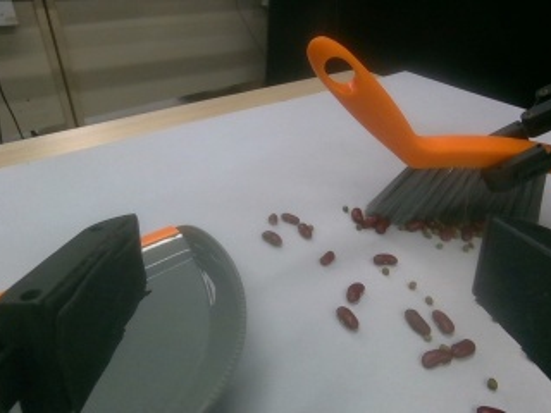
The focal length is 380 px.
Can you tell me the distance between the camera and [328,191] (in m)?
0.336

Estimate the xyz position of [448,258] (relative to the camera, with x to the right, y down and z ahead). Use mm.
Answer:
(125, 38, 272)

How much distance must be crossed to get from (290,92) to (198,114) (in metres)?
0.170

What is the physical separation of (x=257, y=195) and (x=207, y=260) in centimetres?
10.0

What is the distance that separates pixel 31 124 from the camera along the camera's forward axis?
4.186ft

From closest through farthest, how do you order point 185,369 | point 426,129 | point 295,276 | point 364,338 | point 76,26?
point 185,369
point 364,338
point 295,276
point 426,129
point 76,26

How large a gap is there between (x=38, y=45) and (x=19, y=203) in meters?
1.181

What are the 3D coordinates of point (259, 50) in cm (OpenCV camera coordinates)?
(-7.6, -71.8, 171.9)

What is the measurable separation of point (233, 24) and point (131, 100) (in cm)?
53.5

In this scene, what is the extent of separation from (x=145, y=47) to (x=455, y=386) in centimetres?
153.0

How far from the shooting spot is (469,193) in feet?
0.948

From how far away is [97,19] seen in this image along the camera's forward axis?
1.277 meters

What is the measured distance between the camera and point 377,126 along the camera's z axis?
9.35 inches

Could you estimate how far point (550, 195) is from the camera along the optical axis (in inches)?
14.00

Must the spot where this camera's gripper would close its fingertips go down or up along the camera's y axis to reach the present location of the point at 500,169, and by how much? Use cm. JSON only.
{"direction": "up", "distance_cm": 3.3}

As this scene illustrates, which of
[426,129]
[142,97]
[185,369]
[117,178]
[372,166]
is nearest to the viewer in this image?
[185,369]

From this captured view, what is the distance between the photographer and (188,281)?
237mm

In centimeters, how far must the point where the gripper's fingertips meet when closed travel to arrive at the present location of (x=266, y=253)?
15.6

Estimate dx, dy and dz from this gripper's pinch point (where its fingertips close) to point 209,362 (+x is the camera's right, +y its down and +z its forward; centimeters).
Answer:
(-4.2, 7.2, 7.6)

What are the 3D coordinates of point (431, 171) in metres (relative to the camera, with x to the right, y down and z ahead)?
(0.114, -0.026, 0.274)

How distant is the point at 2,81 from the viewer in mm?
1159

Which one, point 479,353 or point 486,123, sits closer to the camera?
point 479,353

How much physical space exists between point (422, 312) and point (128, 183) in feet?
0.835

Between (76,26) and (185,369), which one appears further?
(76,26)

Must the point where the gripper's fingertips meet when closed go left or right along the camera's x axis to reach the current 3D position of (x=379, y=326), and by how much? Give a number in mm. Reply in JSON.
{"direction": "right", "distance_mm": 53}

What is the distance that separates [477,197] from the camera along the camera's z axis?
0.955 feet
